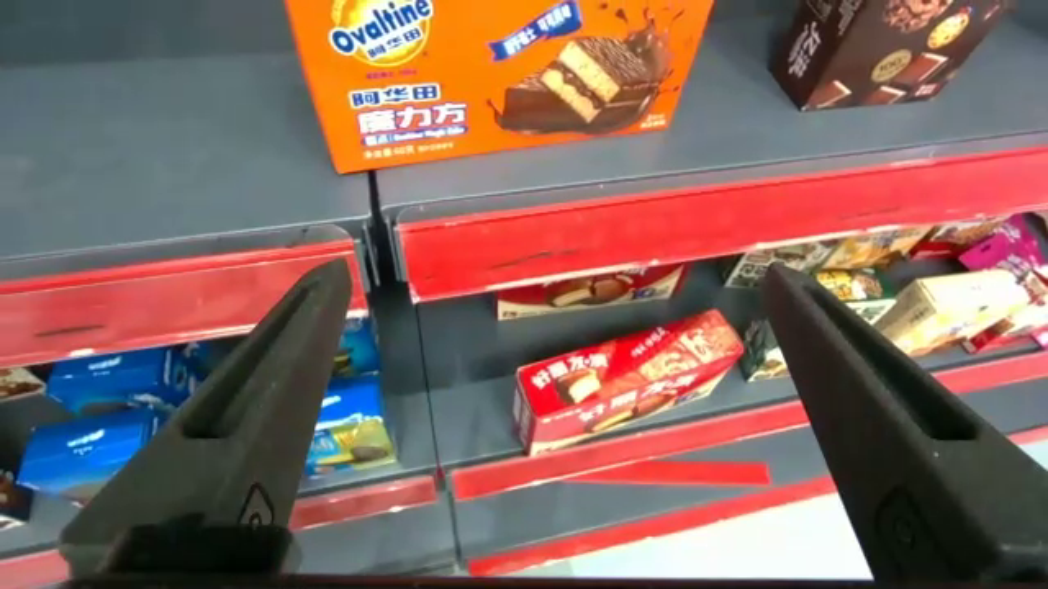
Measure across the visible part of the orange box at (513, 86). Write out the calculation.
Actual size: about 17.3 cm
Edges: (308, 86), (682, 86)
Apparent size = 682 - 308 = 374 px
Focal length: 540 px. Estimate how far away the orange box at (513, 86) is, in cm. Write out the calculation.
Depth = focal length * actual size / apparent size = 540 * 17.3 / 374 = 25.0 cm
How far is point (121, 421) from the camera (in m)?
0.445
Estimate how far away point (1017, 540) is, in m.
0.061
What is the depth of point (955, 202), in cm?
30.5
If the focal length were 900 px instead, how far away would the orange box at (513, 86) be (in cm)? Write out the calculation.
Depth = focal length * actual size / apparent size = 900 * 17.3 / 374 = 41.6 cm
